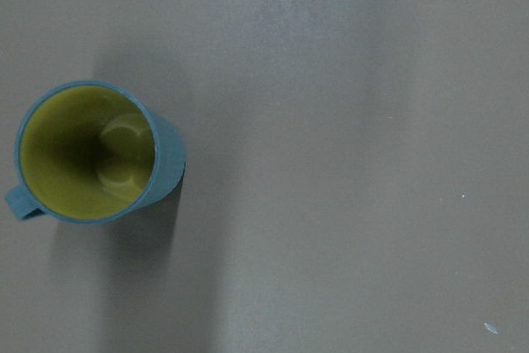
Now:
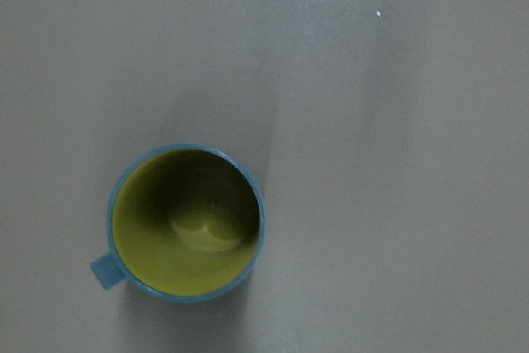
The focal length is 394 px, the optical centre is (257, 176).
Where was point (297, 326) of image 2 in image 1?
[219, 272]
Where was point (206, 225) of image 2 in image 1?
[131, 177]
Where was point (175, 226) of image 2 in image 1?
[104, 179]
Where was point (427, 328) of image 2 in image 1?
[339, 273]
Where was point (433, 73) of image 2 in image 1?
[341, 37]
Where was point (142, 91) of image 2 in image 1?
[73, 55]
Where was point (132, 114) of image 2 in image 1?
[64, 75]
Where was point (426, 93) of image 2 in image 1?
[335, 56]
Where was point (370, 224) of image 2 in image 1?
[286, 176]
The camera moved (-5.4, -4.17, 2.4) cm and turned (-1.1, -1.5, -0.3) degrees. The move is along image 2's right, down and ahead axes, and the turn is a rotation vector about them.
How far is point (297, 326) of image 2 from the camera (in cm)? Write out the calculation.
Match in image 1: (219, 272)
Lens distortion: small
Corrected for the turn = (219, 272) rotated by (1.1, 1.5, 0.3) degrees = (229, 264)
Disparity in x = 229 - 297 = -68 px
Pixels from centre = 229 - 257 = -28 px
Depth = (focal length * move right - pixels from centre * move ahead) / disparity = (394 * (-5.4) - (-28) * 2.4) / (-68) = (-2127.6 - (-67.2)) / (-68) = -2060.4 / (-68) = 30.3 cm
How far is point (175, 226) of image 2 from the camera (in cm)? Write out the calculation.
Match in image 1: (104, 179)
Lens distortion: small
Corrected for the turn = (104, 179) rotated by (1.1, 1.5, 0.3) degrees = (116, 171)
Disparity in x = 116 - 175 = -59 px
Pixels from centre = 116 - 257 = -141 px
Depth = (focal length * move right - pixels from centre * move ahead) / disparity = (394 * (-5.4) - (-141) * 2.4) / (-59) = (-2127.6 - (-338.4)) / (-59) = -1789.2 / (-59) = 30.3 cm
